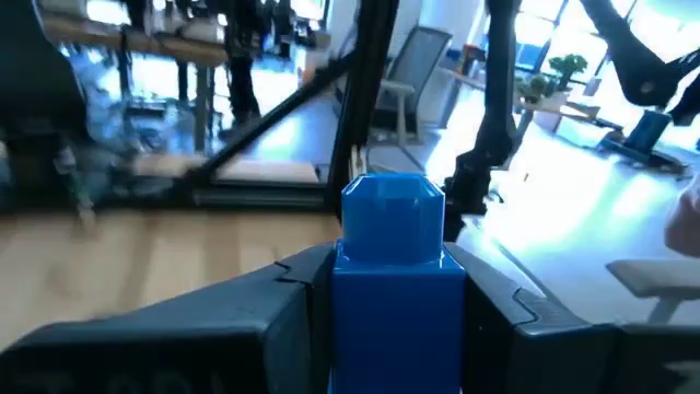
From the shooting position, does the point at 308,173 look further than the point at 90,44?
No

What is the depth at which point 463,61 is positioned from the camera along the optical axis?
12.435 feet

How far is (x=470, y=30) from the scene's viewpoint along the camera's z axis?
397.6cm

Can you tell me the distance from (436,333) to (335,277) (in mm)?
26

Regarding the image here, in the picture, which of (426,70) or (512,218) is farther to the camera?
(512,218)

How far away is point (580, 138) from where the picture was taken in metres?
4.77

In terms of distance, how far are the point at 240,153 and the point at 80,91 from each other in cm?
18.0

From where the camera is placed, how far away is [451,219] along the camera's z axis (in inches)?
24.34

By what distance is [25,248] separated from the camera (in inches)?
13.85

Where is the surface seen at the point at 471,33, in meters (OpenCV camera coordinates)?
(1.338, -1.885, 3.978)

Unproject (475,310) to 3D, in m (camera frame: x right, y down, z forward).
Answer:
(0.023, 0.021, 0.066)

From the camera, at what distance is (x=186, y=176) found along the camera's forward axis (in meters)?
0.45

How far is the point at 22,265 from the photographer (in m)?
0.33

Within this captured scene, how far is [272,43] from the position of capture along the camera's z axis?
1766 millimetres

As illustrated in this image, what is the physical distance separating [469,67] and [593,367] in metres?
4.21

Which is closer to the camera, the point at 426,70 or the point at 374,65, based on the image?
the point at 374,65

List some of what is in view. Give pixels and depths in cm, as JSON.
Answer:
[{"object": "blue block", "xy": [395, 268], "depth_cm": 8.3}]
